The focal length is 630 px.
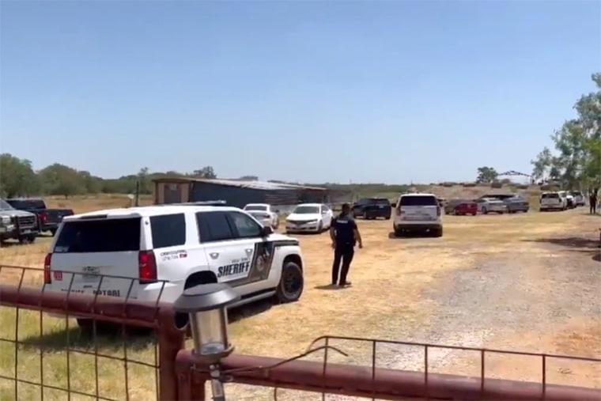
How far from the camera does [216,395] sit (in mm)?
2039

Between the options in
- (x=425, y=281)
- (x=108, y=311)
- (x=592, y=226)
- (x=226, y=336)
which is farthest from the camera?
(x=592, y=226)

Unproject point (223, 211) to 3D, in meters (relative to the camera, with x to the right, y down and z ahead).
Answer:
(-1.26, 0.18, 10.32)

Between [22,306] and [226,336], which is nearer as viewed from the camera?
[226,336]

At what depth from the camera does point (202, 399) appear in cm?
219

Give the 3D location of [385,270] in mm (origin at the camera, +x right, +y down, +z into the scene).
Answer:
(2245, 1859, 16688)

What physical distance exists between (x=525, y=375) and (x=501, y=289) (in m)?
6.41

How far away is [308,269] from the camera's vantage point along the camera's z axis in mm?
17438

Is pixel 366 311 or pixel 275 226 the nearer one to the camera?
pixel 366 311

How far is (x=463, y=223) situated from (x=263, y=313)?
105 ft

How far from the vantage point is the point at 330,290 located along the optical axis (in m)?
13.3

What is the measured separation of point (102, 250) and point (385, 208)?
119ft

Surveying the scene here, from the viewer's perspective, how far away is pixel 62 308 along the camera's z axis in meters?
2.64

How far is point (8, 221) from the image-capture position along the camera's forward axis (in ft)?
82.5

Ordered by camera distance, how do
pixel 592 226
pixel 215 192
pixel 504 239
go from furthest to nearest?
pixel 215 192 > pixel 592 226 > pixel 504 239

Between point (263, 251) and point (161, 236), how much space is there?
233cm

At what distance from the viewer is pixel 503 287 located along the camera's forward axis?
44.7ft

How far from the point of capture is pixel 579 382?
692 cm

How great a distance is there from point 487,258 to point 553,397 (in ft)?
61.1

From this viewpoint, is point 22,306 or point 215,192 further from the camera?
point 215,192

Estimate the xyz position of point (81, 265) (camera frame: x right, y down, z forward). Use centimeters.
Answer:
(-303, 90, 877)

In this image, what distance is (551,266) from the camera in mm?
17422

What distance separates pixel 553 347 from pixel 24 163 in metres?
65.7
